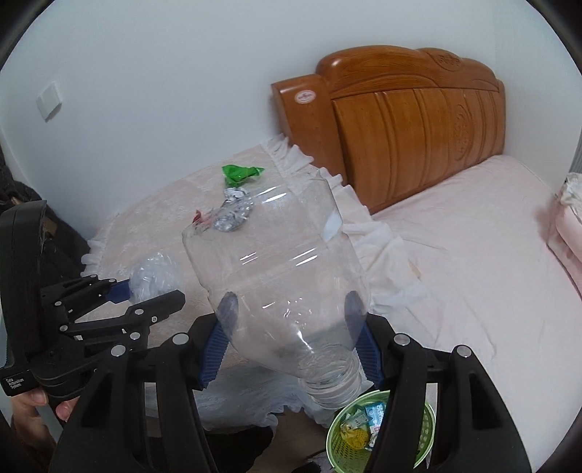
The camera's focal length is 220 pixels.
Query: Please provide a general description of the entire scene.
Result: The scene shows a bedroom in which a black gripper with blue fingertips holds a clear, ribbed plastic bottle. Behind it is a bed with pale bedding and a brown headboard, with several crumpled items lying on the bed. A container holding discarded items stands on the floor below.
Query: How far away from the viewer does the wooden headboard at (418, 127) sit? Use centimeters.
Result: Roughly 60.8 centimetres.
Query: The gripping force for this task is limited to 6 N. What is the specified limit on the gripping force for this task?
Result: 6 N.
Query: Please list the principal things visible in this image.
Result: The image shows a bed with a headboard, a clear plastic bottle, a black gripper with blue fingertips, a green-rimmed basket, and some crumpled items on the bed.
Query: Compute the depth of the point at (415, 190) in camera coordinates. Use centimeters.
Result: Roughly 78.9 centimetres.
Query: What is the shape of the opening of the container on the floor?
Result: Round.
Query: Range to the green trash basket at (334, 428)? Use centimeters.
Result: Roughly 36.9 centimetres.
